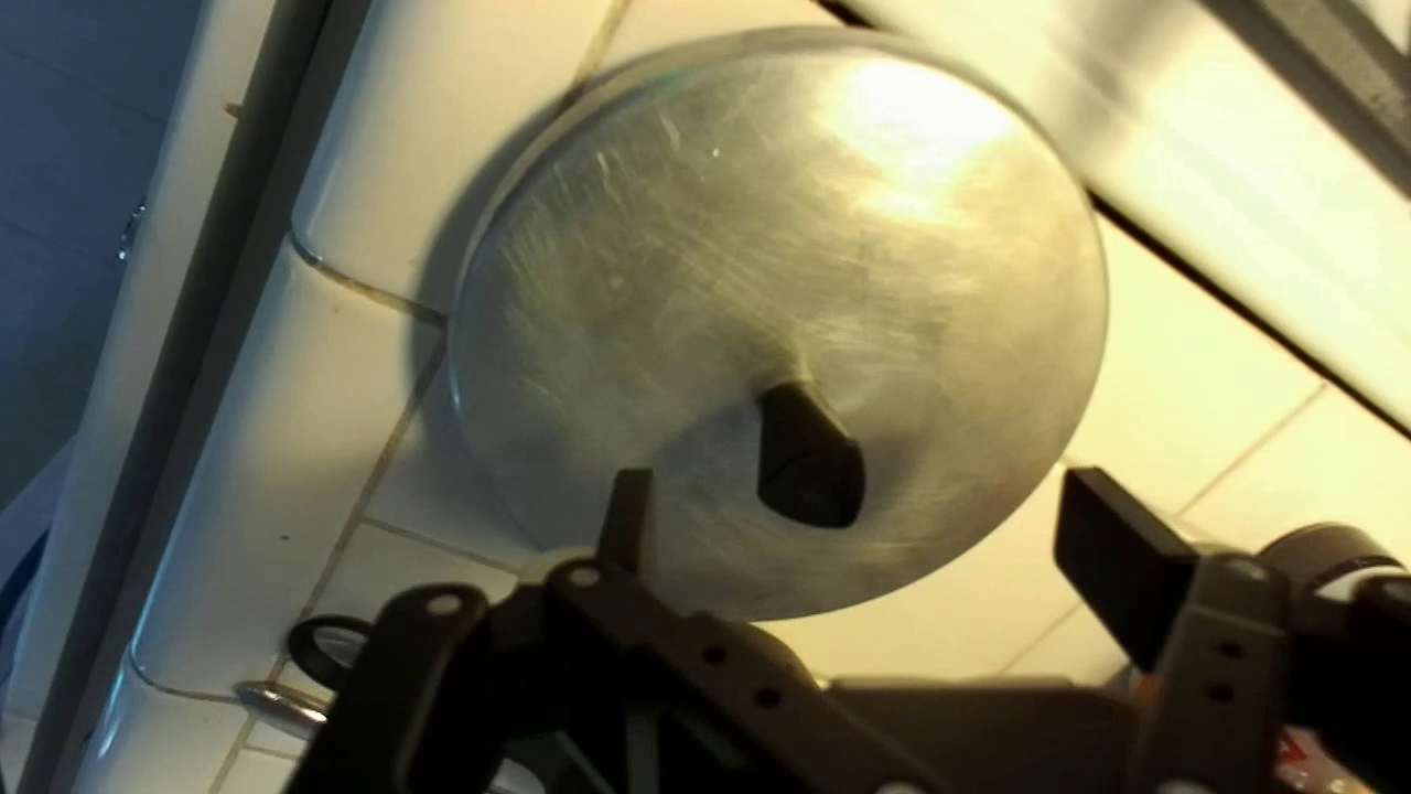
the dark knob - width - 2.1 centimeters
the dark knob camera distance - 15.7 centimeters
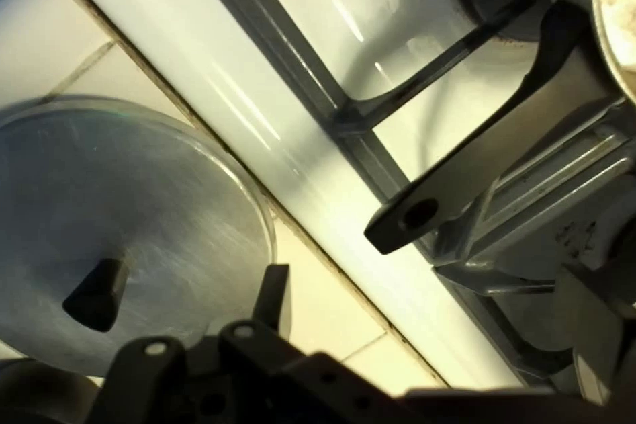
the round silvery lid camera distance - 21.7 centimeters
